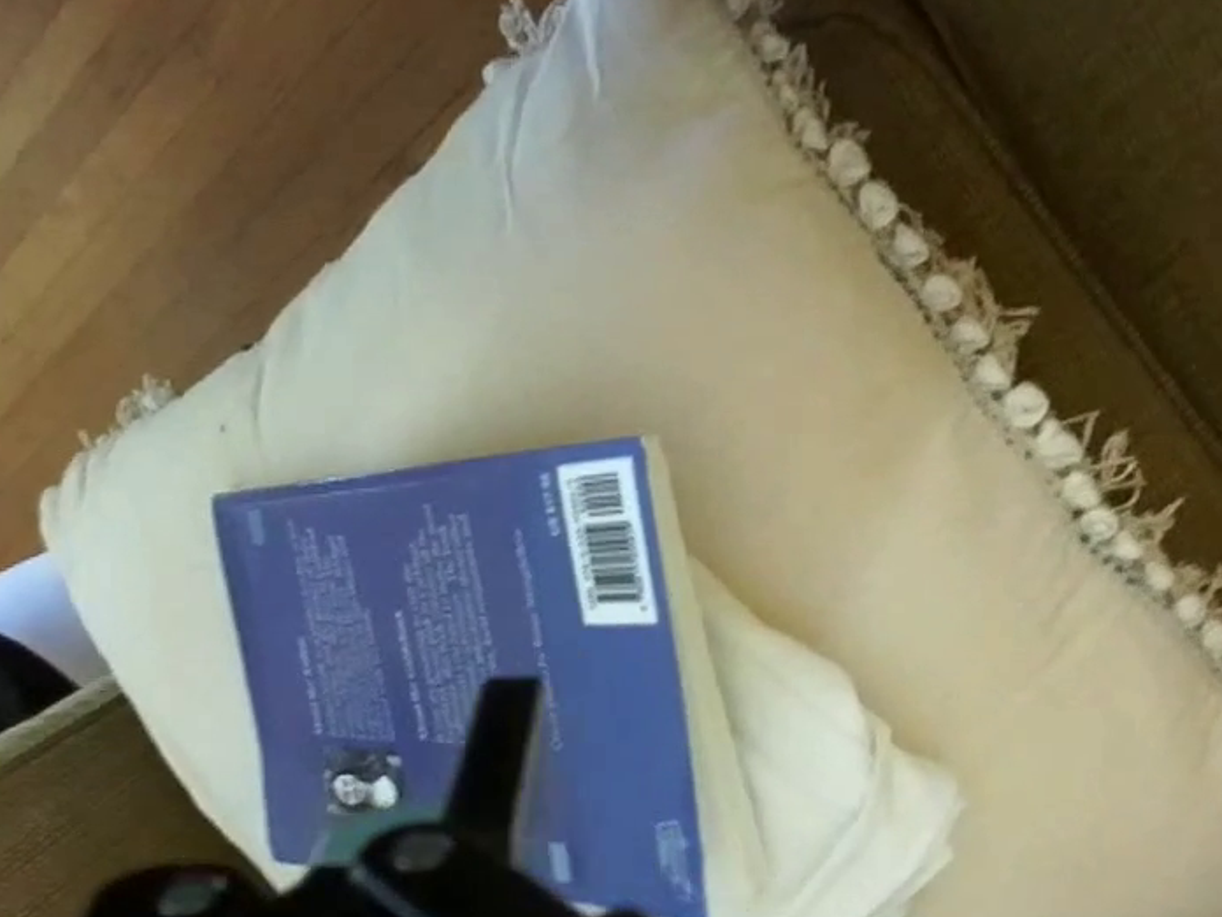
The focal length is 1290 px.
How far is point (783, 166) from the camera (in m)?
0.435
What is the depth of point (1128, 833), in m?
0.479
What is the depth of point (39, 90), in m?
1.331
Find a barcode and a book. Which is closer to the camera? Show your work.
Barcode: at (606, 541), depth ≈ 39.8 cm
Book: at (434, 577), depth ≈ 45.3 cm
Depths: 39.8 < 45.3
Answer: barcode
